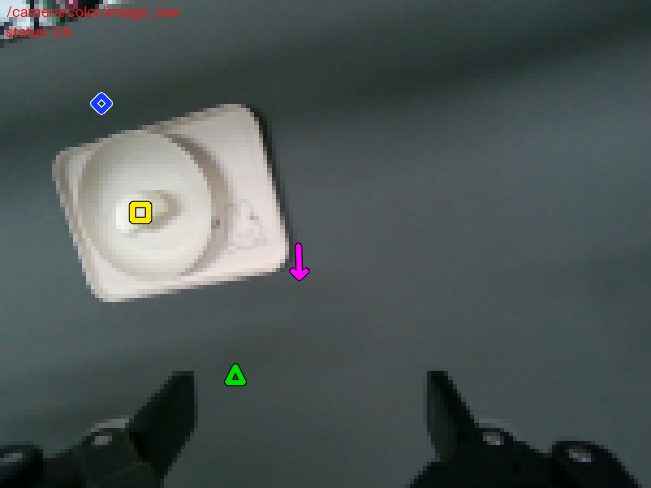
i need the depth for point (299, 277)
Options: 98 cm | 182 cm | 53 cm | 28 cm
53 cm
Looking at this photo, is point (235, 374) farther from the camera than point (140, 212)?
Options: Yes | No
Yes
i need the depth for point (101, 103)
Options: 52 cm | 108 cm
52 cm
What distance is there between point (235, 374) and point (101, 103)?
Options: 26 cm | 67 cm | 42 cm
42 cm
